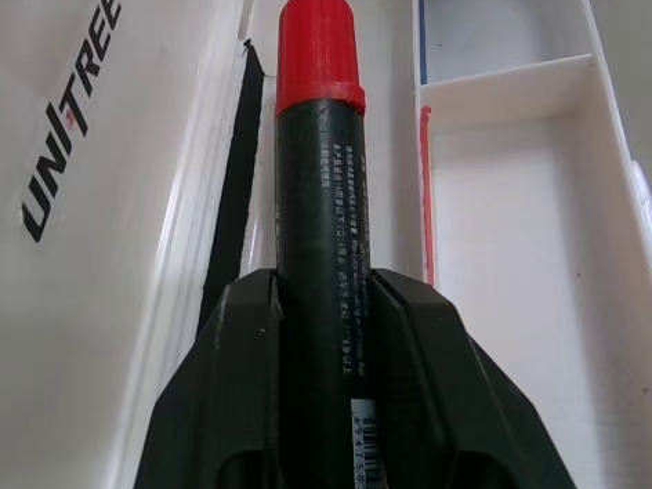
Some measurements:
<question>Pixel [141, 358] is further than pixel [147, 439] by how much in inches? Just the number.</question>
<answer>2.1</answer>
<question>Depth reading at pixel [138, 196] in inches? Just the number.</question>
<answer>4.7</answer>
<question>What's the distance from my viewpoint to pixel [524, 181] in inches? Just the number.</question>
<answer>5.1</answer>
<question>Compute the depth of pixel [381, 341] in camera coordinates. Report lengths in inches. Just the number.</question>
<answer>3.3</answer>
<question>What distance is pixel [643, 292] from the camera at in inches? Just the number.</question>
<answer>4.3</answer>
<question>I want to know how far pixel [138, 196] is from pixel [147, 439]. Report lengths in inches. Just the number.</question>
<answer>2.8</answer>
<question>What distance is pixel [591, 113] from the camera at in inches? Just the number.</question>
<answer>5.2</answer>
